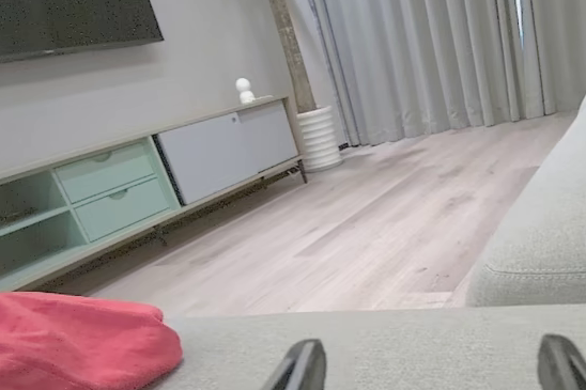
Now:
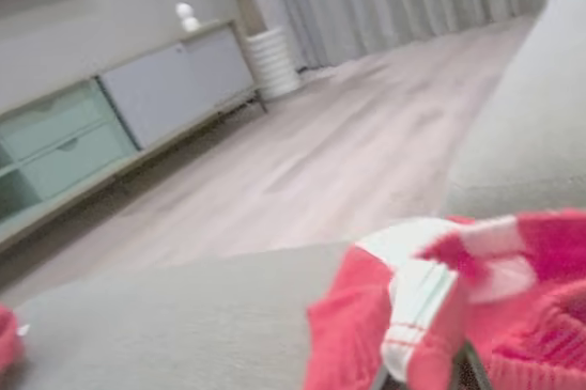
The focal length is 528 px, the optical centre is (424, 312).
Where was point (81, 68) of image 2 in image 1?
[142, 127]
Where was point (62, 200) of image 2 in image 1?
[104, 244]
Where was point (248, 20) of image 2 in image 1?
[300, 99]
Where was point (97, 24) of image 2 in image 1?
[162, 88]
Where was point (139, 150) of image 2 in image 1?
[183, 205]
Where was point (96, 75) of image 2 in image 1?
[154, 134]
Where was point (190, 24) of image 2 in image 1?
[247, 96]
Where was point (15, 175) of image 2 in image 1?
[65, 217]
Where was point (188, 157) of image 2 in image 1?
[227, 216]
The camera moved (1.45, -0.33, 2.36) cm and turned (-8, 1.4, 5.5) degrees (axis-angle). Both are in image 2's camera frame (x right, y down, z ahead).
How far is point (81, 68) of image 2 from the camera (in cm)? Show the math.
In image 1: (142, 127)
Lens distortion: small
Without the rotation = (142, 127) rotated by (8, -1.4, -5.5) degrees = (87, 68)
Disparity in x = 87 - 81 = 6 px, too small to triangulate
Estimated depth ≈ 228.5 cm
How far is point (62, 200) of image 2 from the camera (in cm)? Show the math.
In image 1: (104, 244)
Lens distortion: small
Without the rotation = (104, 244) rotated by (8, -1.4, -5.5) degrees = (69, 199)
Disparity in x = 69 - 62 = 7 px, too small to triangulate
Estimated depth ≈ 187.1 cm
